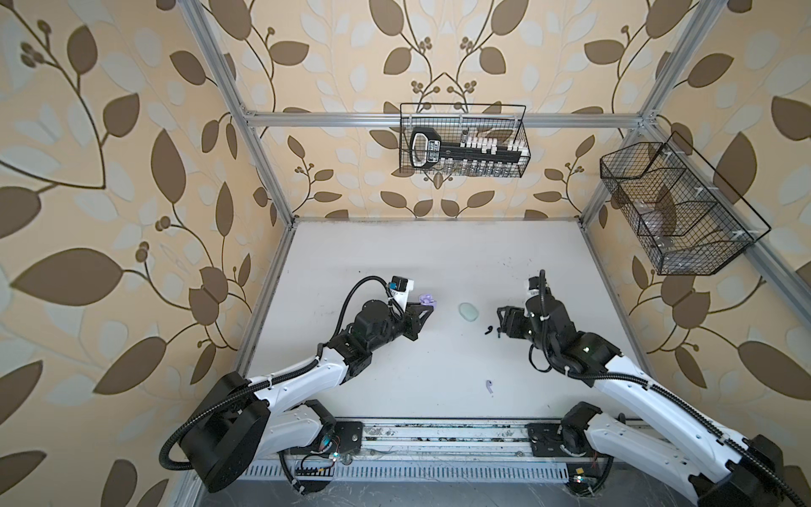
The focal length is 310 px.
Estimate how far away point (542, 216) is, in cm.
124.8
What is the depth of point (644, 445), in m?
0.544
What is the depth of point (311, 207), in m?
1.219
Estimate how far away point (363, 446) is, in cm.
74.5
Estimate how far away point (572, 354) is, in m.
0.552
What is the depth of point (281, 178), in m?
1.120
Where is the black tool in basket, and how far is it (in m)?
(427, 148), 0.847 m
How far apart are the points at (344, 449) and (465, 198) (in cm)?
88.2
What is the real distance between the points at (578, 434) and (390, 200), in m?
0.914
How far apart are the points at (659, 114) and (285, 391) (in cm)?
116.1
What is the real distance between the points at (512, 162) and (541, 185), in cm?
30.9
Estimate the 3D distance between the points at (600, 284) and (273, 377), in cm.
100.7
